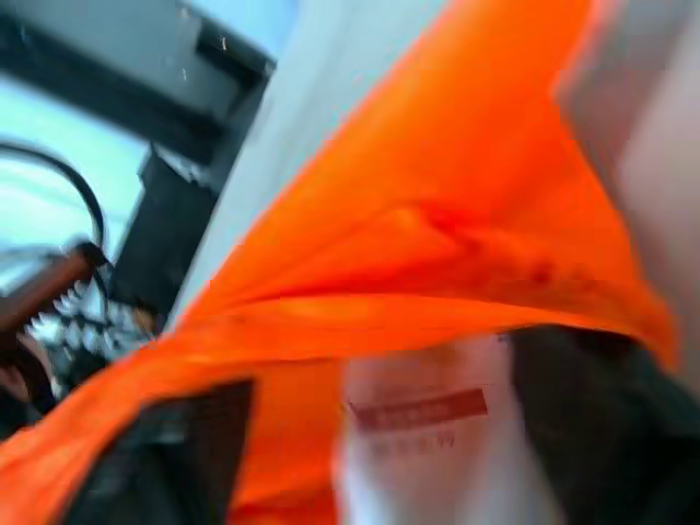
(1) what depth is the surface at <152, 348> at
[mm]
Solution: 85 millimeters
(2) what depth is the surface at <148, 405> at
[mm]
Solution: 67 millimeters
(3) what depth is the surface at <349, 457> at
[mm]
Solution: 105 millimeters
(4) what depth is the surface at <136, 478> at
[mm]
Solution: 61 millimeters
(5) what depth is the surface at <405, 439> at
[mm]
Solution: 99 millimeters
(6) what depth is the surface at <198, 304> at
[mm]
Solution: 98 millimeters
